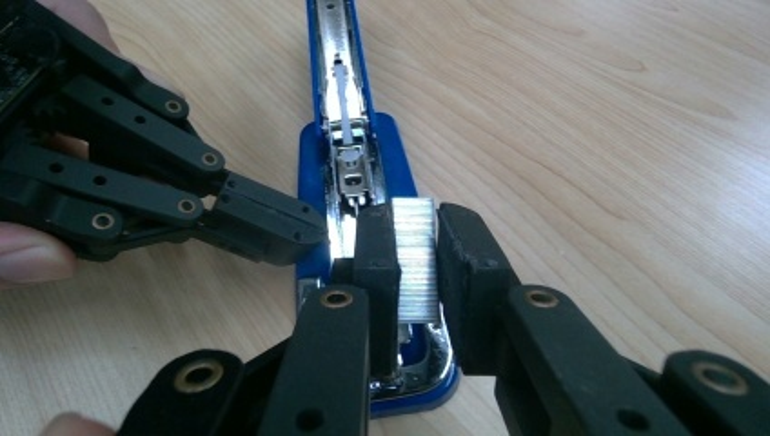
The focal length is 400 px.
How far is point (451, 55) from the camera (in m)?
0.233
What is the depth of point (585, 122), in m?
0.203
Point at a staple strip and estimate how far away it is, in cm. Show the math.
Pixel: (414, 260)
Endpoints: (413, 198), (421, 321)
Span in the image = sqrt((421 - 413)^2 + (321 - 198)^2) = 123 px
Actual span: about 3.0 cm
Distance = focal length * actual span / span in the image = 400 * 3.0 / 123 = 9.8 cm
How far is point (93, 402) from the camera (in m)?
0.145
